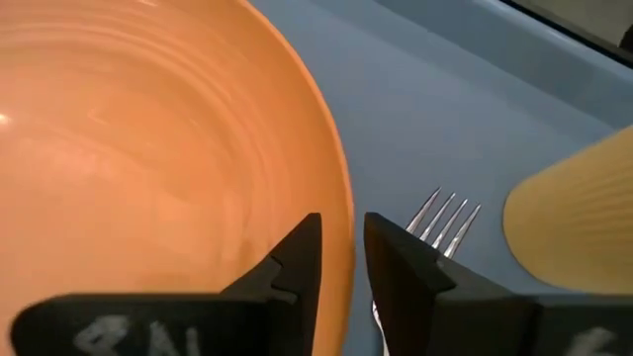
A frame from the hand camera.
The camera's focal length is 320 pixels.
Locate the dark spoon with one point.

No dark spoon in view, so I can't say.

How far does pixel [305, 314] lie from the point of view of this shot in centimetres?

7.1 cm.

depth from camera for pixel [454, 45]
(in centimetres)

18.1 cm.

